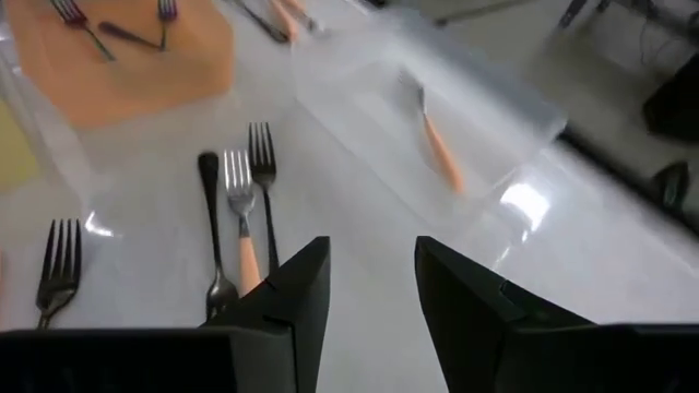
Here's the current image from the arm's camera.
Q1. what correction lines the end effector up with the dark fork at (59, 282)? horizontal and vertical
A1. 0.225 m to the left, 0.098 m down

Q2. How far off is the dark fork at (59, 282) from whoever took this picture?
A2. 0.262 m

